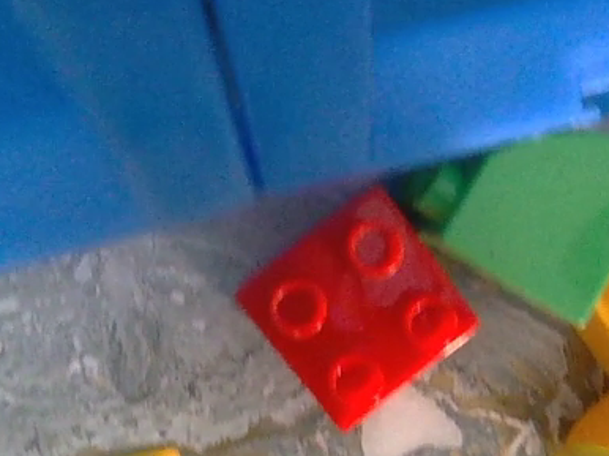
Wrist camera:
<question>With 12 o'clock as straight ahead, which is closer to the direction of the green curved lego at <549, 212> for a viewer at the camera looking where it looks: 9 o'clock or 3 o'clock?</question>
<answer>3 o'clock</answer>
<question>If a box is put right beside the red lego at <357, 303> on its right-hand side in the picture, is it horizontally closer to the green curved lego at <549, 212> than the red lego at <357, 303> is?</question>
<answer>yes</answer>
